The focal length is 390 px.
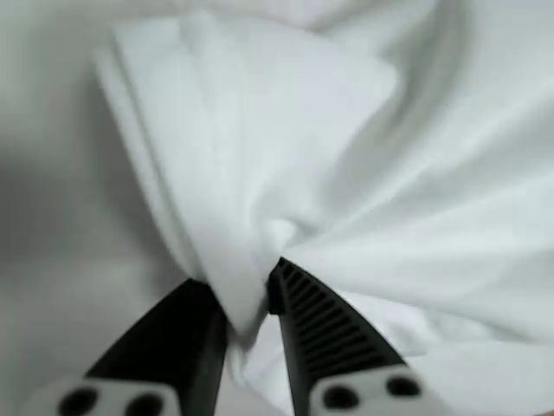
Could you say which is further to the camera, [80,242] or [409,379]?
[80,242]

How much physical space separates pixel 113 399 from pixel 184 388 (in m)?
0.02

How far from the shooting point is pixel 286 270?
0.15 meters

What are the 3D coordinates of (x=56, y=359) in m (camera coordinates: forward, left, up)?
(0.140, 0.075, -0.055)

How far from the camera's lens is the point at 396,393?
91mm

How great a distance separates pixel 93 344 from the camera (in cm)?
14.0

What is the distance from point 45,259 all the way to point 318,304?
0.09m

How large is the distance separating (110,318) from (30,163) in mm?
59

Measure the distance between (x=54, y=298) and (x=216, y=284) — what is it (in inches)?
2.13

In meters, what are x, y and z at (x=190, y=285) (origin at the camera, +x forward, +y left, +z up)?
(0.136, 0.027, -0.029)

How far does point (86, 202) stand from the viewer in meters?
0.12

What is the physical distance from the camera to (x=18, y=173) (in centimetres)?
11.2

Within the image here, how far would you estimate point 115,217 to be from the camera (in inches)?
4.88

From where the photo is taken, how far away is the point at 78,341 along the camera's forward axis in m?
0.14

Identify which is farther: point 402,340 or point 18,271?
point 402,340

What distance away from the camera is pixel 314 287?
5.35 inches

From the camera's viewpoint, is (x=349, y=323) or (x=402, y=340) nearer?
(x=349, y=323)

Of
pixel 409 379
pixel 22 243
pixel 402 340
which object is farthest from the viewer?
pixel 402 340

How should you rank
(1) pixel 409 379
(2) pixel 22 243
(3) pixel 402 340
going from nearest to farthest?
(1) pixel 409 379
(2) pixel 22 243
(3) pixel 402 340

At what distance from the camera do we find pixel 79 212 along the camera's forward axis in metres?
0.12

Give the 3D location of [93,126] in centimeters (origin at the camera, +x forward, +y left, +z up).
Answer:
(11.2, 4.9, 2.2)
